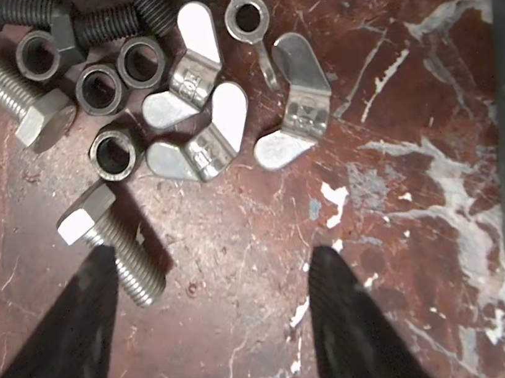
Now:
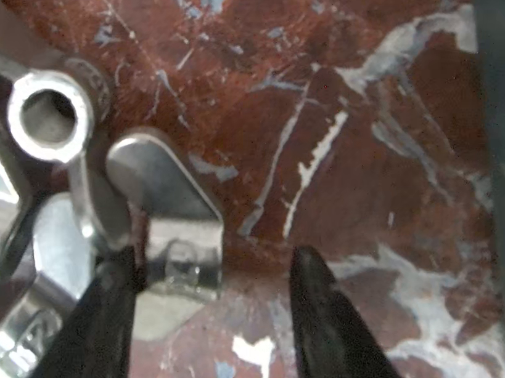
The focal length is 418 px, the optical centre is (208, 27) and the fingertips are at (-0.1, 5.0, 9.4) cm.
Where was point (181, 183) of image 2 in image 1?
[311, 64]
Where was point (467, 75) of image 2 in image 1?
[486, 38]
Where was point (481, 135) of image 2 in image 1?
[493, 76]
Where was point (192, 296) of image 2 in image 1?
[308, 132]
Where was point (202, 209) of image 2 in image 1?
[320, 82]
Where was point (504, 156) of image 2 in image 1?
[504, 82]
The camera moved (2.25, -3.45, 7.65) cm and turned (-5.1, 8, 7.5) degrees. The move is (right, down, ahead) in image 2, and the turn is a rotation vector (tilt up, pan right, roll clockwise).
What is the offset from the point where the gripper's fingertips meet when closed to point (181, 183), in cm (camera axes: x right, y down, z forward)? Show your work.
Same point in image 1: (311, 64)
Lens distortion: small
With the camera's turn undone = (311, 64) rotated by (5.1, -8, -7.5) degrees = (252, 17)
Disparity in y = 17 - 183 = -166 px
Pixels from centre = 17 - 27 = -10 px
Depth = (focal length * move down - pixels from centre * move ahead) / disparity = (418 * (-3.45) - (-10) * 7.65) / (-166) = (-1442.1 - (-76.5)) / (-166) = -1365.6 / (-166) = 8.2 cm
Right of the camera ≈ -0.5 cm
Down from the camera ≈ 2.9 cm
From the fingertips = (right, down, depth) - fingertips = (-0.5, 2.9, 8.2) - (-0.1, 5.0, 9.4) = (-0.4, -2.1, -1.2) cm
If I closed now, would that point be between the fingertips? no
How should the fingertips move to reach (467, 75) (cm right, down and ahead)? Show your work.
Same point in image 1: (486, 38)
Lens distortion: small
With the camera's turn undone = (486, 38) rotated by (5.1, -8, -7.5) degrees = (407, -29)
Disparity in y = -29 - 75 = -104 px
Pixels from centre = -29 - 27 = -56 px
Depth = (focal length * move down - pixels from centre * move ahead) / disparity = (418 * (-3.45) - (-56) * 7.65) / (-104) = (-1442.1 - (-428.4)) / (-104) = -1013.7 / (-104) = 9.7 cm
Right of the camera = (x - centre x) * depth / focal length = (467 - 208) * 9.7 / 418 = 6.0 cm
Down from the camera = (y - centre y) * depth / focal length = (75 - 27) * 9.7 / 418 = 1.1 cm
From the fingertips = (right, down, depth) - fingertips = (6.0, 1.1, 9.7) - (-0.1, 5.0, 9.4) = (6.1, -3.9, 0.3) cm
If I closed now, would that point be between the fingertips? no
